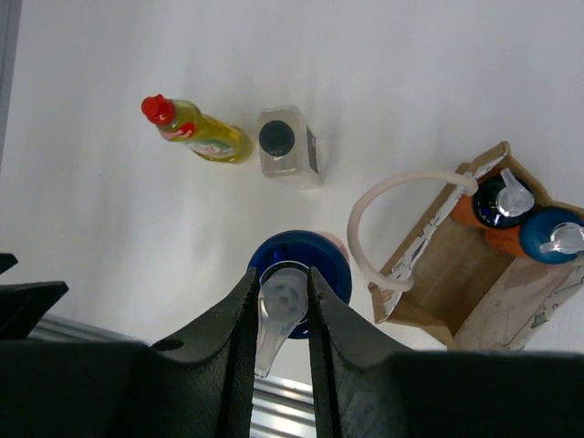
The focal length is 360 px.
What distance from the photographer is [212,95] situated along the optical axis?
0.566 meters

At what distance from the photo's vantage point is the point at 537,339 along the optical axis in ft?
1.531

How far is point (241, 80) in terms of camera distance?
0.555m

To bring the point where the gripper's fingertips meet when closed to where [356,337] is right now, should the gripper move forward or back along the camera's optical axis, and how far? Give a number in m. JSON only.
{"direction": "back", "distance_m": 0.069}

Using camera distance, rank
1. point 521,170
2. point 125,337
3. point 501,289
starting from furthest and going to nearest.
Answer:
point 125,337 → point 501,289 → point 521,170

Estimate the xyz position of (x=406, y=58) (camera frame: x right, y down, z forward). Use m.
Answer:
(0.162, -0.231, 0.503)

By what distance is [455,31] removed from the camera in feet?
1.604

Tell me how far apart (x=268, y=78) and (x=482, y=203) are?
358 mm

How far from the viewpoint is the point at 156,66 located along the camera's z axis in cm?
58.7

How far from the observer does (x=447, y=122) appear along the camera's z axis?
1.610 ft

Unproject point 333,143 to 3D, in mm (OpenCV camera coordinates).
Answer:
(61, -115, 525)

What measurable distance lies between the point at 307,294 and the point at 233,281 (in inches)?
17.11

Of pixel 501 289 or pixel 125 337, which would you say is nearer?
pixel 501 289

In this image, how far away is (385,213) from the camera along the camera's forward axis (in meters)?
0.509

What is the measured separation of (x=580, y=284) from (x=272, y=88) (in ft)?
1.481

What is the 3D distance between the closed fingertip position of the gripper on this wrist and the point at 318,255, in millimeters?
31

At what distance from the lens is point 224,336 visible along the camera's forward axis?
7.9cm

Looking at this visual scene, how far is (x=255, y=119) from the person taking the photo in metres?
0.550

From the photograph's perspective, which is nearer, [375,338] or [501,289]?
[375,338]

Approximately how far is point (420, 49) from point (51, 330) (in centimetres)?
76.5

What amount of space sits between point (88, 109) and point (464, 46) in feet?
1.990

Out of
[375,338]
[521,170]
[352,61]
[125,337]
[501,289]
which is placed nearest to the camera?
[375,338]

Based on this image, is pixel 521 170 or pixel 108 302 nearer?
pixel 521 170

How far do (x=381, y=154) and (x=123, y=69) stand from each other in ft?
1.489

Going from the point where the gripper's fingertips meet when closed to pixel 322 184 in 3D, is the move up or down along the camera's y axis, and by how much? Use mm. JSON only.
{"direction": "up", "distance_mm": 75}

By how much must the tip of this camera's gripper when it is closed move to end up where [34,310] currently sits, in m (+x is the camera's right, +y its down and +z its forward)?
(-0.225, 0.058, 0.164)

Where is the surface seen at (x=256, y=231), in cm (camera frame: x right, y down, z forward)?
(-5.4, 1.4, 55.0)
